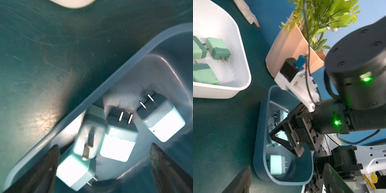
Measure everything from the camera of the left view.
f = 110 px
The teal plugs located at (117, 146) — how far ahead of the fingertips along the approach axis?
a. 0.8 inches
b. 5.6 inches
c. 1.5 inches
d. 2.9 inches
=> c
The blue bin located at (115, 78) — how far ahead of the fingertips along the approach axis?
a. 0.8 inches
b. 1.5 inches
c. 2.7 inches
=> a
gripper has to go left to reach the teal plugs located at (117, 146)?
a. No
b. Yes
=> a
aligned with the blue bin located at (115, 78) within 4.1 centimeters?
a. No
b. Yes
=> a
